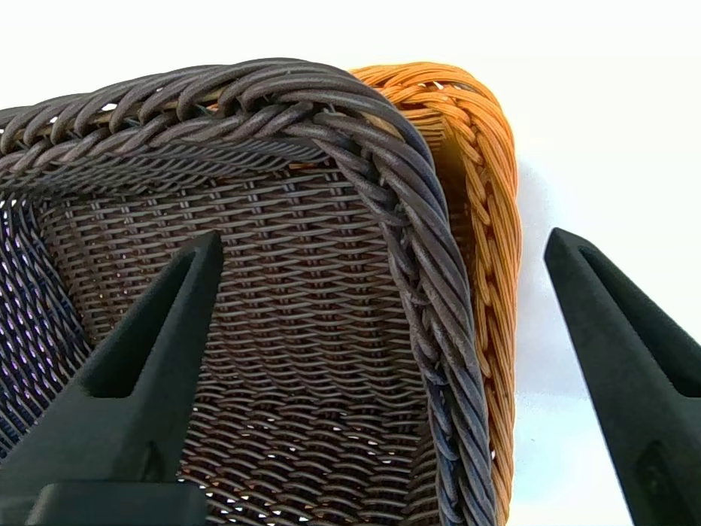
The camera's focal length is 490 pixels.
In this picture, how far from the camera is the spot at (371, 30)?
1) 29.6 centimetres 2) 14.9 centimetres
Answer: 1)
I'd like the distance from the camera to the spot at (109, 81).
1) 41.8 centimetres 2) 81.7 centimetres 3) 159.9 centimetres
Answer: 1)
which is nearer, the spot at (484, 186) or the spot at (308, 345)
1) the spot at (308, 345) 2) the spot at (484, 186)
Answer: 2)
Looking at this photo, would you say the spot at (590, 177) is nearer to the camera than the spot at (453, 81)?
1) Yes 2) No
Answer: 2)
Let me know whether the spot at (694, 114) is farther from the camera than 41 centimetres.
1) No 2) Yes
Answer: 1)
